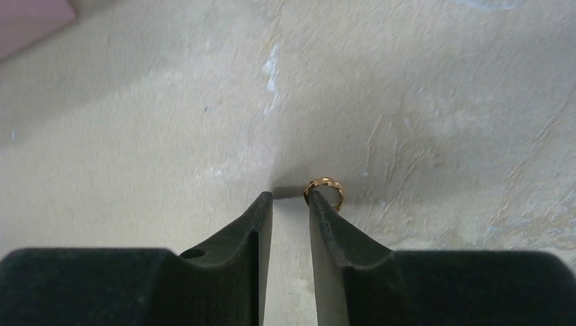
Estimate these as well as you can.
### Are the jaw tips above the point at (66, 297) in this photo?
yes

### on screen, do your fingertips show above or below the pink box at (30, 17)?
below

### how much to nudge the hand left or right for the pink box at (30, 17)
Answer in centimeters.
left by 11.1 cm

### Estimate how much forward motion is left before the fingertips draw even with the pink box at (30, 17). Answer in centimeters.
4.7 cm

